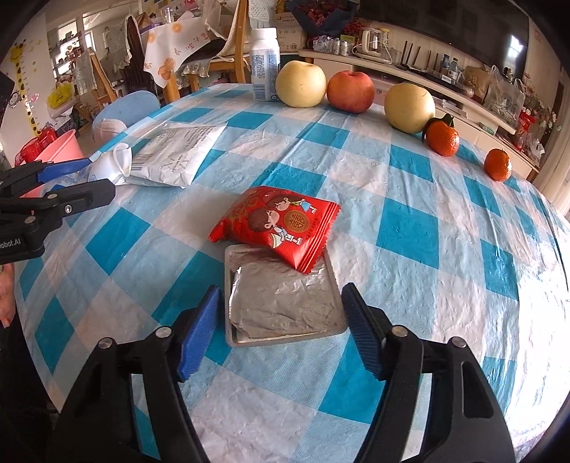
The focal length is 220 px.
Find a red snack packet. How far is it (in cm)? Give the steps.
Location: (281, 224)
Edges: (231, 207), (326, 240)
Span in pixels = sqrt((326 - 231)^2 + (240 - 207)^2) = 101 px
Physical span ≈ 6.4 cm
Distance from the camera = focal length * physical span / span in pixels = 220 * 6.4 / 101 = 13.9 cm
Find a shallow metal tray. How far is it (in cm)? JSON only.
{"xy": [285, 338], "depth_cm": 9.9}
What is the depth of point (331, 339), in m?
0.107
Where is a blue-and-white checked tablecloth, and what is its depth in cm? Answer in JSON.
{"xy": [409, 228], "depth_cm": 15.4}
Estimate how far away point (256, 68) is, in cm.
27.4
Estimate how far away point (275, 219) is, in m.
0.129
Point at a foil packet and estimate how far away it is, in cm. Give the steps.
Location: (281, 303)
Edges: (224, 296), (339, 290)
Span in pixels = sqrt((339 - 224)^2 + (296 - 290)^2) = 115 px
Physical span ≈ 6.2 cm
Distance from the camera = focal length * physical span / span in pixels = 220 * 6.2 / 115 = 11.9 cm
